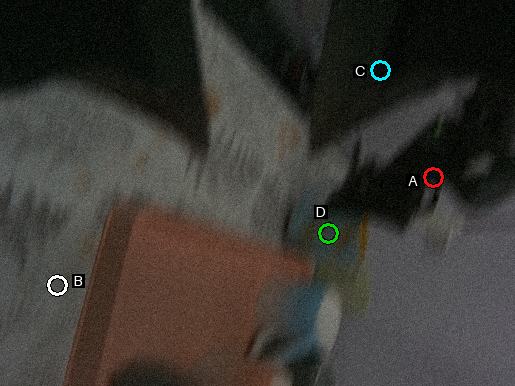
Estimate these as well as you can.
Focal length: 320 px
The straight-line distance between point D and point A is 0.16 m.
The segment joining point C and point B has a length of 0.28 m.
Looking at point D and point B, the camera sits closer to point B.
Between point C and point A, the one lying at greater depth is point A.
